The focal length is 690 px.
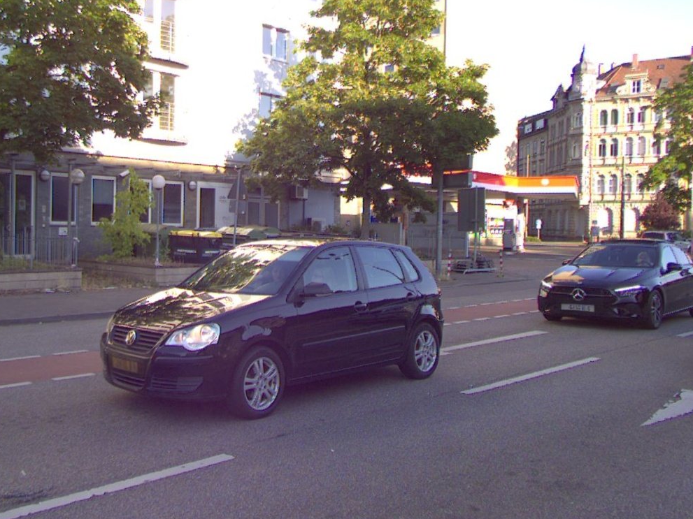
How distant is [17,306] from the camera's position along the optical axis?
12.1 m

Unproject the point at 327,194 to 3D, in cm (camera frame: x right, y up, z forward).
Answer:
(-90, 285, 3188)

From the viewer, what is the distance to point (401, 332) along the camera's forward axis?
24.1 feet

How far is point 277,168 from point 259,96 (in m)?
4.50

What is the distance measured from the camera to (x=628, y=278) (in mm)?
12290

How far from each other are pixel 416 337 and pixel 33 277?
33.8 ft

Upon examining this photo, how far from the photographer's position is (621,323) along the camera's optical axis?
1250 centimetres

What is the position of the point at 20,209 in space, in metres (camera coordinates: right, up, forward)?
(-10.72, 1.56, 21.46)

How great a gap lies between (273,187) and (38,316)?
42.8 feet

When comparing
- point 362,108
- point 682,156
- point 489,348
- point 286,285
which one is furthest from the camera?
point 682,156

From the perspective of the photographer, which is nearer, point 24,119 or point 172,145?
point 24,119

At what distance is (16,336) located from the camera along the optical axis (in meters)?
9.47

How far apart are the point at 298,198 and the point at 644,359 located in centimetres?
2228

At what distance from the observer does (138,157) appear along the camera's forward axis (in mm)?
23350

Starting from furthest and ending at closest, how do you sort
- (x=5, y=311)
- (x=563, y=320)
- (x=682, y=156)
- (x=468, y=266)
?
(x=682, y=156), (x=468, y=266), (x=563, y=320), (x=5, y=311)

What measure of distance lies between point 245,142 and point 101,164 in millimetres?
7003

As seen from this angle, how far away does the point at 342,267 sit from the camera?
7026 millimetres

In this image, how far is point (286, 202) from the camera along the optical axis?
29.6 meters

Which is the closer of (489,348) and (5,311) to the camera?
(489,348)

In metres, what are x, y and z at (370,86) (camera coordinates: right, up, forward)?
(0.71, 5.24, 22.26)

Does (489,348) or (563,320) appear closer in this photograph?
(489,348)

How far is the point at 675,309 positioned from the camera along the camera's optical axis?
13.2m

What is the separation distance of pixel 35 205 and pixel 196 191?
6624mm
